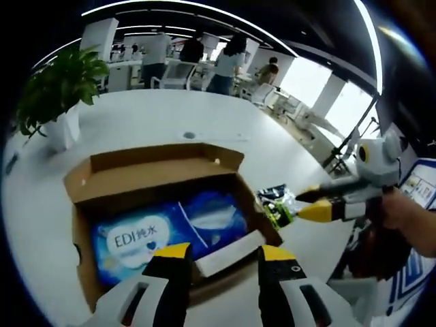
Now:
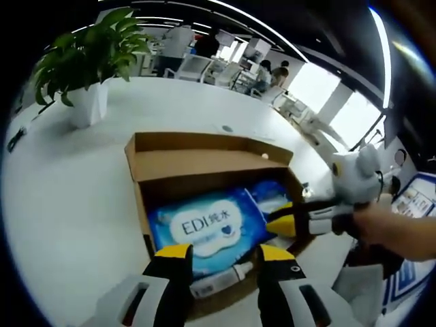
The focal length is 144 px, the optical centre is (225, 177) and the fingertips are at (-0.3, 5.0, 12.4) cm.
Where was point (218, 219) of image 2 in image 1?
[145, 234]
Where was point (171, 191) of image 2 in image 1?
[110, 207]
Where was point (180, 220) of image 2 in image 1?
[114, 234]
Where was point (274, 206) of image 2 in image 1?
[208, 220]
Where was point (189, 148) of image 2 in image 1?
[140, 162]
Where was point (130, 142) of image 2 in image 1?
[76, 167]
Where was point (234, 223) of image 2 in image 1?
[160, 239]
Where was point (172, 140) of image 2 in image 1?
[121, 158]
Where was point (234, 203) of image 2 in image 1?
[165, 218]
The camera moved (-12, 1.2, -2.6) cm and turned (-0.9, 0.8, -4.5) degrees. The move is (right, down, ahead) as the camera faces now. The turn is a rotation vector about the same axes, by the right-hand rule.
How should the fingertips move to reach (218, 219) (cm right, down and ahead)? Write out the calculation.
Same point in image 1: (145, 234)
Lens distortion: too large to triangulate
Estimated depth: about 20.7 cm
Right of the camera: about -1.0 cm
Down from the camera: about 6.2 cm
From the fingertips = (right, down, depth) - fingertips = (-1.0, 6.2, 20.7) - (-0.3, 5.0, 12.4) = (-0.7, 1.2, 8.3) cm
Between the fingers? no
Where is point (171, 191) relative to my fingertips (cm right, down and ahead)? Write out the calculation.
Same point in image 1: (110, 207)
Lens distortion: too large to triangulate
Estimated depth: about 18.0 cm
Right of the camera: about -7.1 cm
Down from the camera: about 1.9 cm
From the fingertips = (right, down, depth) - fingertips = (-7.1, 1.9, 18.0) - (-0.3, 5.0, 12.4) = (-6.8, -3.1, 5.6) cm
Between the fingers? no
